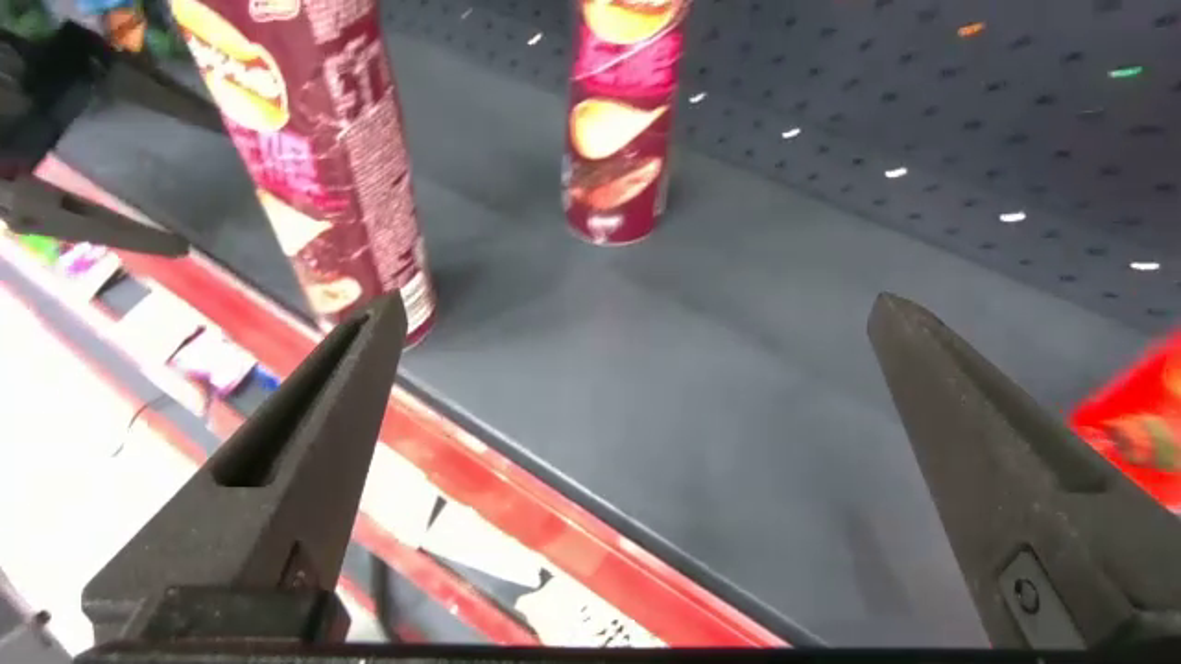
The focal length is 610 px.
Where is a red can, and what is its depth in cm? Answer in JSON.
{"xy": [630, 37], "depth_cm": 29.2}
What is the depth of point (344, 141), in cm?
22.8
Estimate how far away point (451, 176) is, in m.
0.444
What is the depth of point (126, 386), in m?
1.280
